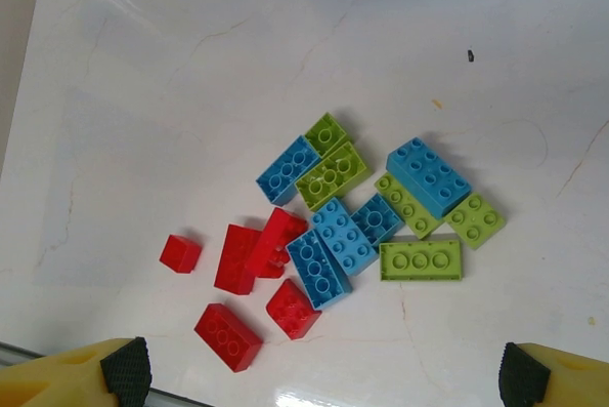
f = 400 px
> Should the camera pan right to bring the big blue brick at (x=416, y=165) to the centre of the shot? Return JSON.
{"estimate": "yes"}
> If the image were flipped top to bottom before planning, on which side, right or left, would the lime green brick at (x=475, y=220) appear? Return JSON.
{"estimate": "right"}
